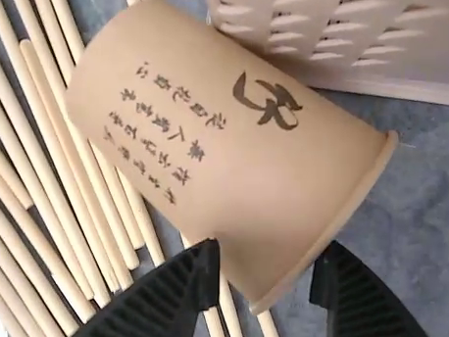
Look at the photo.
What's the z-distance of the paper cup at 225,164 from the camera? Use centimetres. 12 centimetres
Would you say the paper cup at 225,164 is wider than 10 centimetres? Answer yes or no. no
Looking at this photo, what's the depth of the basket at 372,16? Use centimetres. 12 centimetres
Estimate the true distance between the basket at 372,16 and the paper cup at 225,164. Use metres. 0.05 metres
